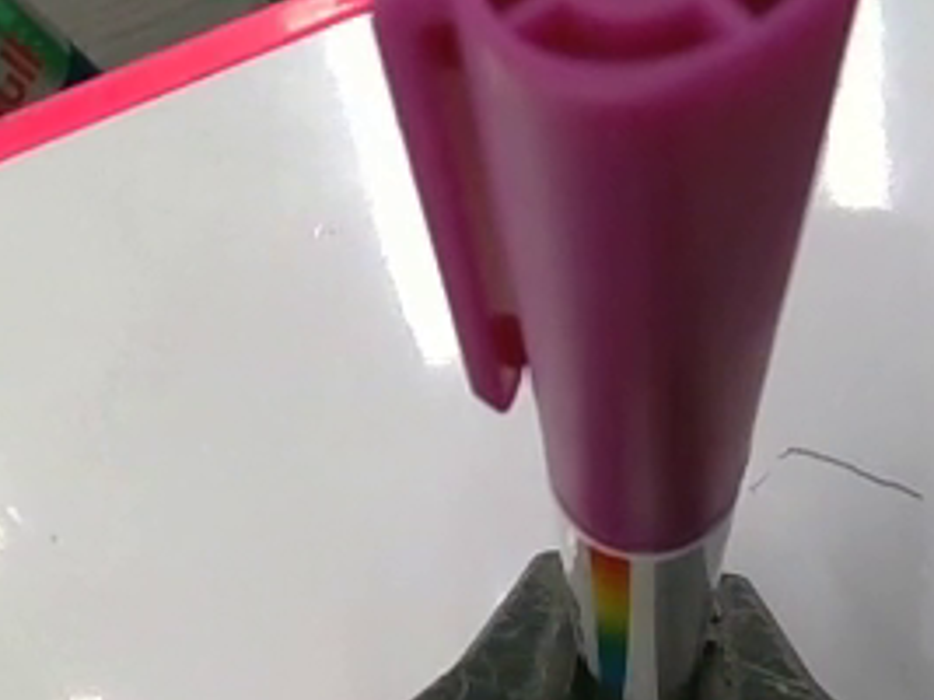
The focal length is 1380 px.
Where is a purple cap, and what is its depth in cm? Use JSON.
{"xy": [610, 15], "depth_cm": 4.3}
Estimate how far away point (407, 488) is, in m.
0.191
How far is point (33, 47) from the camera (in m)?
0.381
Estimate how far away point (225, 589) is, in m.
0.195
